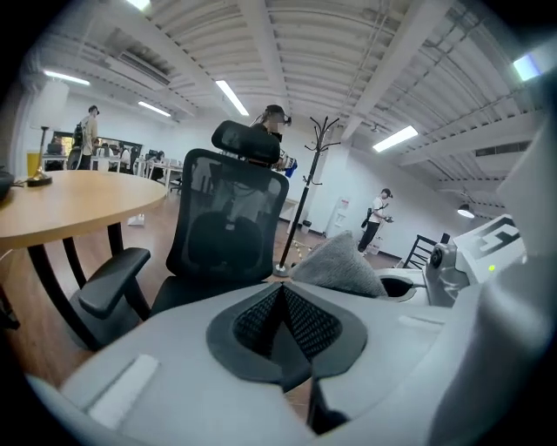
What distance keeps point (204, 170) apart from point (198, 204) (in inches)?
6.07

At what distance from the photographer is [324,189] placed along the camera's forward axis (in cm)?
330.7

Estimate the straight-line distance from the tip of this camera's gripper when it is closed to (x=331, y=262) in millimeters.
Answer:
44

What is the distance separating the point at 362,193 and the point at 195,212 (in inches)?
153.32

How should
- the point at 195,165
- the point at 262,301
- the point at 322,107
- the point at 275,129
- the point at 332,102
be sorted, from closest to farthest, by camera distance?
the point at 262,301, the point at 195,165, the point at 275,129, the point at 332,102, the point at 322,107

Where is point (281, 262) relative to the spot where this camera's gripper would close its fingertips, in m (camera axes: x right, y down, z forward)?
(0.025, 0.449, 1.363)

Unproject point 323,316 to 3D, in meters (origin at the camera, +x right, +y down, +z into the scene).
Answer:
(0.025, 0.054, 0.061)

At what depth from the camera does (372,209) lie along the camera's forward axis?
2.743 meters

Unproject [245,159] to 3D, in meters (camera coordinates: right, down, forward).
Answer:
(-0.177, -0.322, 0.664)

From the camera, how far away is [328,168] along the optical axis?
3200mm

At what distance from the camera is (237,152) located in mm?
625

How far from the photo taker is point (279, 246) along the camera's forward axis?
2.141m

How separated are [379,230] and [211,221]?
4.288 m

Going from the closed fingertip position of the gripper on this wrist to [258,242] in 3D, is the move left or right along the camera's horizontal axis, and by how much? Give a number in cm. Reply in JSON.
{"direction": "left", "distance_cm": 10.1}

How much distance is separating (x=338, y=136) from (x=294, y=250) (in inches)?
125.36

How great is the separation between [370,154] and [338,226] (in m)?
2.284

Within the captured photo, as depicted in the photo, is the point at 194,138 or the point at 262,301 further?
the point at 194,138

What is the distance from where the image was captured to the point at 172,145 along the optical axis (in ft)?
11.288

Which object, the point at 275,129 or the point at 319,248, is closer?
the point at 319,248

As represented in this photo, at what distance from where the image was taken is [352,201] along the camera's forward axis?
3289mm

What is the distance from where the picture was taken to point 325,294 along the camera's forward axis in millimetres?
80

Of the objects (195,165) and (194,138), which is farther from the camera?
(194,138)

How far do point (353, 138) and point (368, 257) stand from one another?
3.247m

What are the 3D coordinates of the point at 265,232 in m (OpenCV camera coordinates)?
(-0.065, 0.061, 0.619)

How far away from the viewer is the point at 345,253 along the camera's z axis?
110 mm

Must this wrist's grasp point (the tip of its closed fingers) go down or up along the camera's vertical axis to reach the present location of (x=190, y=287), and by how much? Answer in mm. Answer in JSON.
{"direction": "down", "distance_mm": 213}

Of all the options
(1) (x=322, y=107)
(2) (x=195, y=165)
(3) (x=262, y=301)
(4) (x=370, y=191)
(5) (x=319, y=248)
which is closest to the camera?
(3) (x=262, y=301)
